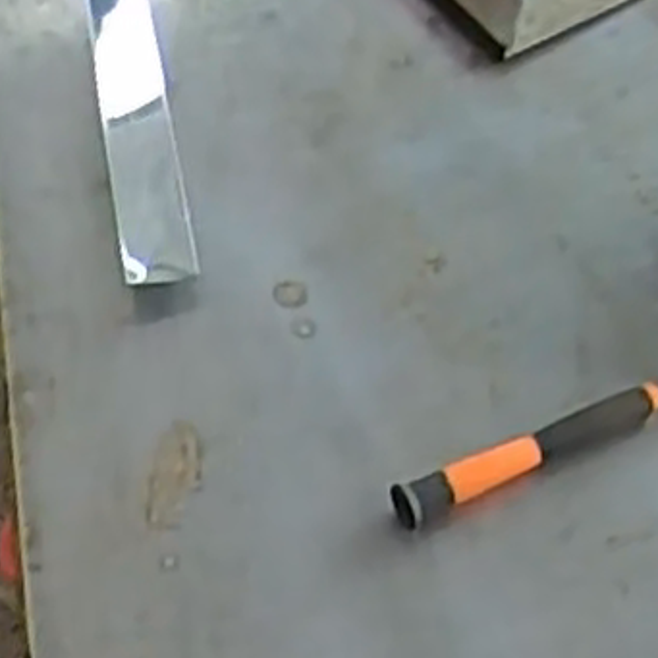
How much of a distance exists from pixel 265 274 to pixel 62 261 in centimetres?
7.8

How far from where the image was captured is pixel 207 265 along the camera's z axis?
51.3cm

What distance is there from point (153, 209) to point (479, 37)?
155mm

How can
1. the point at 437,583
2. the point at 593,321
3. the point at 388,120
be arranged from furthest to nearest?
the point at 388,120, the point at 593,321, the point at 437,583

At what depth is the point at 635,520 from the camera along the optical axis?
0.451 metres

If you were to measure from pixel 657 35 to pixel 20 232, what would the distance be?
0.267 m

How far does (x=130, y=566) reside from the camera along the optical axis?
44.6 cm

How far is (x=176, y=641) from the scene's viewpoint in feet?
1.417

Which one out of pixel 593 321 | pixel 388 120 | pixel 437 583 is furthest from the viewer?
pixel 388 120

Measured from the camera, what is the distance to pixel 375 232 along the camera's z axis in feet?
1.698

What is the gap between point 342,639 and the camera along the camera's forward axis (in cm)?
43.3

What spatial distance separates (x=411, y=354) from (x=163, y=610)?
0.124 metres

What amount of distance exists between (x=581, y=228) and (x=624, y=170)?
3.4 centimetres

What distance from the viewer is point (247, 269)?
0.510m

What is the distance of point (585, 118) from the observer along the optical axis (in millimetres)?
556

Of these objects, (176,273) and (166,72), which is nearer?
(176,273)

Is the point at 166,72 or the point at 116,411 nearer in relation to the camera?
the point at 116,411

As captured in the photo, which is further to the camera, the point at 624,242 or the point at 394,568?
the point at 624,242

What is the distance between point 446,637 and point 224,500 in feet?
0.281

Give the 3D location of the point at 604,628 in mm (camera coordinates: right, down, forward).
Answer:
(84, 91, 429)

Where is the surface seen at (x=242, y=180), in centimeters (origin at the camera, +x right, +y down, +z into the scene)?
(-3.2, -5.5, 53.3)

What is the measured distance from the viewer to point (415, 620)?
43.4 cm

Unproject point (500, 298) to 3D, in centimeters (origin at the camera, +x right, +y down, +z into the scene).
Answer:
(6.1, -1.1, 50.2)
